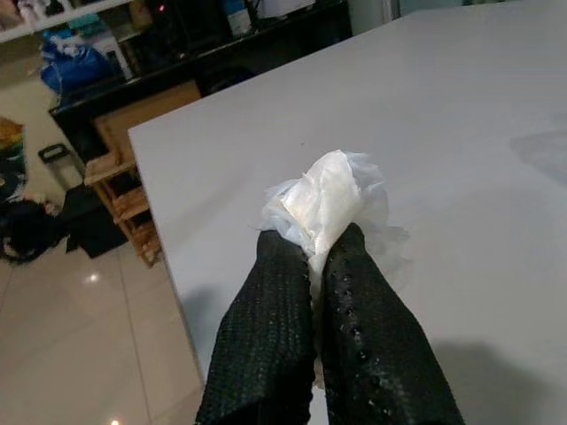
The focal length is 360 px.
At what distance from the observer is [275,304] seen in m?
0.063

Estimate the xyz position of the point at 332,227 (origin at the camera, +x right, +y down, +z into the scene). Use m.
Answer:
(0.012, 0.004, 0.083)

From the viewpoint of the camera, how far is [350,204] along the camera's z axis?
88mm

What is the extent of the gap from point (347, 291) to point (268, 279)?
0.60 inches

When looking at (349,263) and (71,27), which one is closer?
(349,263)

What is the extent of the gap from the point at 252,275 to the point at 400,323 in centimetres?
2.9

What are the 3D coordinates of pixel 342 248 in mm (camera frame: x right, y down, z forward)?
(13, 9, 79)

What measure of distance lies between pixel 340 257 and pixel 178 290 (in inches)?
6.60

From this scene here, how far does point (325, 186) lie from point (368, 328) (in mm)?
41

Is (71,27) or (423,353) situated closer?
(423,353)

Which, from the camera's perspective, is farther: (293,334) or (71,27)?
(71,27)

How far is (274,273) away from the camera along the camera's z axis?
69 millimetres

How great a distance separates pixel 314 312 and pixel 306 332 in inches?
0.54

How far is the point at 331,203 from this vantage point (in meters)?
0.087

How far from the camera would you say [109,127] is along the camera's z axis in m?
1.278

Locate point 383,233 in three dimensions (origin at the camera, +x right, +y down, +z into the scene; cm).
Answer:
(3.1, 0.8, 11.1)

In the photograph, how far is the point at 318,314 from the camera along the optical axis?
0.074m

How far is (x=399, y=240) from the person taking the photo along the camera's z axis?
0.397 ft

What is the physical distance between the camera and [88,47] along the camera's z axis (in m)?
1.234

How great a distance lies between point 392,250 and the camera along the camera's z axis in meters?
0.120

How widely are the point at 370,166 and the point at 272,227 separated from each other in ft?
0.117
